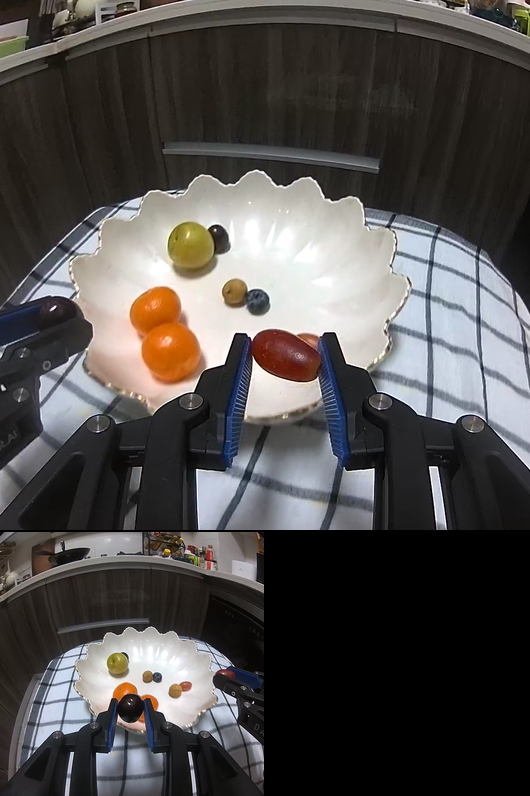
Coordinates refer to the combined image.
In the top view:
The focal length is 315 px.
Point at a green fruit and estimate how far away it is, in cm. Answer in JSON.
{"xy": [191, 245], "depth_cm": 29.1}
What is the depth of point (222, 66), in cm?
62.4
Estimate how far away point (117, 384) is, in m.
0.160
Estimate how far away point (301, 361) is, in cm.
10.8
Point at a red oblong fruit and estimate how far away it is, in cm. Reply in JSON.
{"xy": [288, 355], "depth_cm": 10.8}
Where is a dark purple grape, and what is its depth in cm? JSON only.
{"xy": [56, 312], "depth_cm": 13.0}
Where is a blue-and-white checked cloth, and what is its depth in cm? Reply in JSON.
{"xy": [458, 314], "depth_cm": 27.1}
